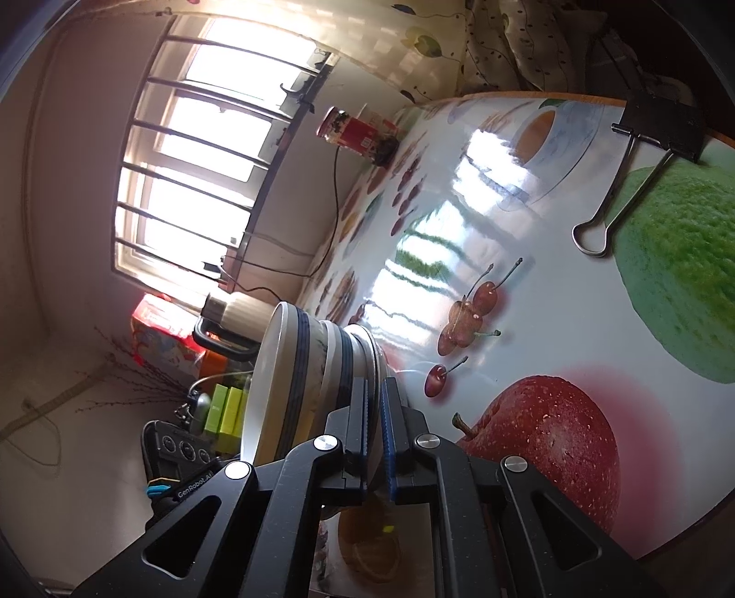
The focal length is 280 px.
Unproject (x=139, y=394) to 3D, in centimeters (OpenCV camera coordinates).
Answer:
(-101.3, 36.6, 91.3)

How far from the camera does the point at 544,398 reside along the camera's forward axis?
0.279 feet

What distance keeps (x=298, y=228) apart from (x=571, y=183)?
0.737m

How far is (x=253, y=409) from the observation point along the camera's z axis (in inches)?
7.41

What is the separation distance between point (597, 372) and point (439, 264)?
0.133 m

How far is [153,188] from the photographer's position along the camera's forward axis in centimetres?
67.5

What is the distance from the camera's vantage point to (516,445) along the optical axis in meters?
0.087

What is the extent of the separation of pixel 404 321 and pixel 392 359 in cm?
2.9

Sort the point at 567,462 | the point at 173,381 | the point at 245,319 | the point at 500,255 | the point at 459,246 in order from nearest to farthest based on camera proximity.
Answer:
the point at 567,462 → the point at 500,255 → the point at 459,246 → the point at 245,319 → the point at 173,381

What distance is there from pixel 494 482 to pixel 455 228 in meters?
0.163

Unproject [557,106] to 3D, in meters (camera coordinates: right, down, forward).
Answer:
(0.119, -0.129, 0.110)

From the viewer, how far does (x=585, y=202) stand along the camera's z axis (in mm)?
89

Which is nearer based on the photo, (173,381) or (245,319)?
(245,319)

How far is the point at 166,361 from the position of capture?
0.814m

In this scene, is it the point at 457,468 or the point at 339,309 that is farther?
the point at 339,309

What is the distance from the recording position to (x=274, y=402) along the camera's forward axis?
10.9 cm

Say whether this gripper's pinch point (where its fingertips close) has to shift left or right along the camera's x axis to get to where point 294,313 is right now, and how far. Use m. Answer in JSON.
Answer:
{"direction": "left", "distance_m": 0.036}

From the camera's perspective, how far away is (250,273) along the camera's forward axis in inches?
32.62

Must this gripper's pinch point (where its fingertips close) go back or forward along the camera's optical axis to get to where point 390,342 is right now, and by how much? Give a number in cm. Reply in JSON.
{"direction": "forward", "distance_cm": 8.5}

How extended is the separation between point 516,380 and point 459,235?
0.360ft

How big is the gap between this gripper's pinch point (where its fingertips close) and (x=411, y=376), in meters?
0.051

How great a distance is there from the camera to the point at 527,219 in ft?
0.403

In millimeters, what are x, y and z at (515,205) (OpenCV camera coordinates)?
(83, -60, 134)

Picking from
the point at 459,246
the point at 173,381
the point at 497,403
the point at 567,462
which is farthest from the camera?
the point at 173,381

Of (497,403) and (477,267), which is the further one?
(477,267)

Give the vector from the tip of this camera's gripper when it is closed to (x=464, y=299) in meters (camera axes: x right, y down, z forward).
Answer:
(0.054, -0.044, 0.023)

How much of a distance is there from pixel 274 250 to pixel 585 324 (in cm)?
81.5
